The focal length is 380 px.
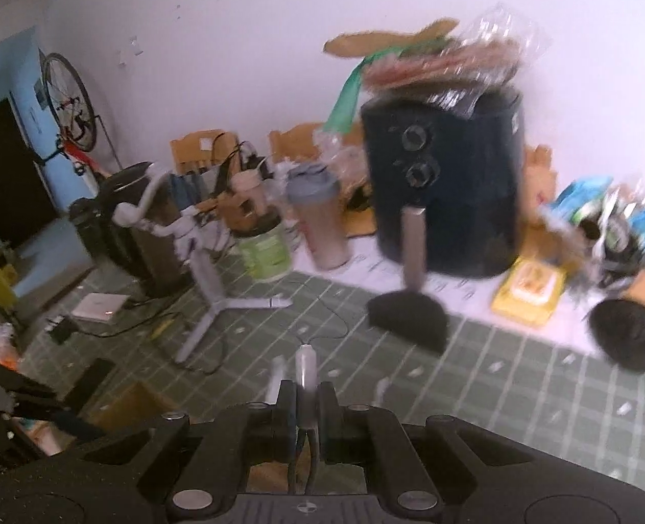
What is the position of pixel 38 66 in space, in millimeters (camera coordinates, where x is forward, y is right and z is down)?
(2348, -2441, -1817)

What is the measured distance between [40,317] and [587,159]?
310.8 cm

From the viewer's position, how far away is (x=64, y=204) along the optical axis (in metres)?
3.574

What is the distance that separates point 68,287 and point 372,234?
267.7cm

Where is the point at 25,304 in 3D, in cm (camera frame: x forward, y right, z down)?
(244.9, -244.4, 28.3)

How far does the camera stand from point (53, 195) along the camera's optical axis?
3661mm

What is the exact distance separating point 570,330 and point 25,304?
11.271 ft

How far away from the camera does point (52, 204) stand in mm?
3780

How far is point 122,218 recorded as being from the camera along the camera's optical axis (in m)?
0.514

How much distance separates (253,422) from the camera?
8.8 cm

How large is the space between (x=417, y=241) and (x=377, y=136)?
165 mm

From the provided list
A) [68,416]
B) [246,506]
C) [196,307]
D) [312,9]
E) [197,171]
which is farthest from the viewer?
[197,171]

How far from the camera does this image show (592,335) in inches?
17.47

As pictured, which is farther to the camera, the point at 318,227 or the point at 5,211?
the point at 5,211

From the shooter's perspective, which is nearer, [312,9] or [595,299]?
[595,299]

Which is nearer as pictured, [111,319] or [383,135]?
[383,135]

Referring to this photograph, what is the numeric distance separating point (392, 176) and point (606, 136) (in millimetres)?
486

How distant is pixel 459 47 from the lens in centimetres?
40.8

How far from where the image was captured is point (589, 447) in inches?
12.45

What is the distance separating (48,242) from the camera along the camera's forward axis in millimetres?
3510

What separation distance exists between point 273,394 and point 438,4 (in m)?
0.832

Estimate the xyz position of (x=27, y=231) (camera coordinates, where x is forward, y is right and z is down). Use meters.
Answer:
(3.661, -3.583, -0.479)

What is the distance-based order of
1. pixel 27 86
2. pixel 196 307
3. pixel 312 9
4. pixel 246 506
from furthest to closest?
1. pixel 27 86
2. pixel 312 9
3. pixel 196 307
4. pixel 246 506
